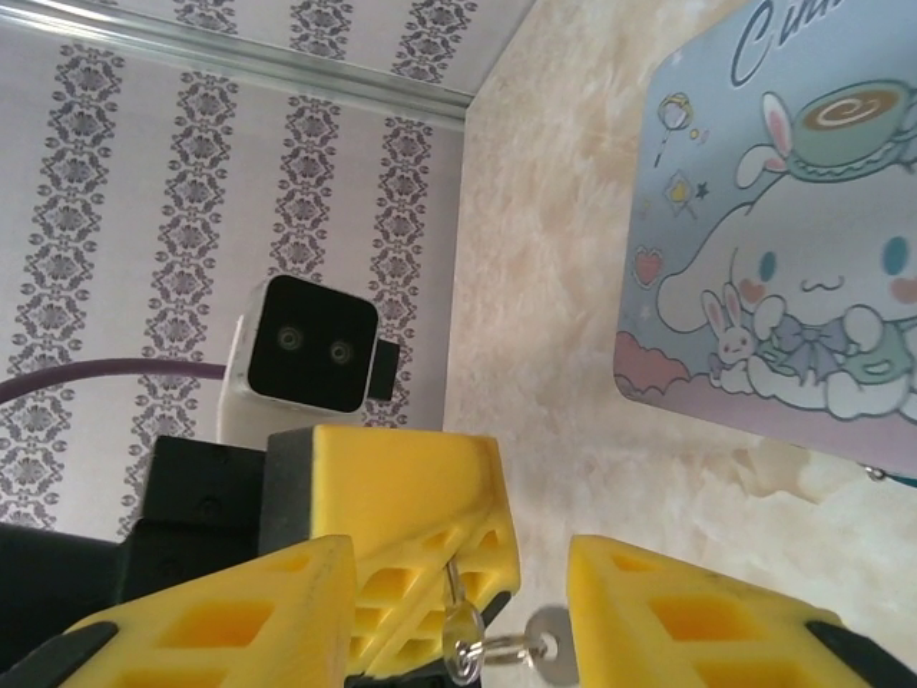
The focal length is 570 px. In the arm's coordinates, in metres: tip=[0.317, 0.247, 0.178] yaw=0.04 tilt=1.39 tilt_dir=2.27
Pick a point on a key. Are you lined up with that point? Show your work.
Key: at (454, 599)
Going straight down, the gripper lands: right of the picture
Gap right in the picture ≈ -0.024 m
Gap up in the picture ≈ -0.005 m
Picture right, in the arm's axes = (cos(yaw), sin(yaw)) = (cos(0.04), sin(0.04)) = (0.999, 0.040)
Picture up, in the arm's axes = (-sin(yaw), cos(yaw)) = (-0.040, 0.999)
Move = gap right * picture right + gap up * picture up = -0.024 * (0.999, 0.040) + (-0.005) * (-0.040, 0.999) = (-0.024, -0.006) m
Target = tip + move = (0.317, 0.247) + (-0.024, -0.006) = (0.293, 0.241) m
Length of the move = sqrt((-0.024)^2 + (-0.006)^2) = 0.025 m
Lined up (within 0.02 m)? 0.025 >= 0.02, so no
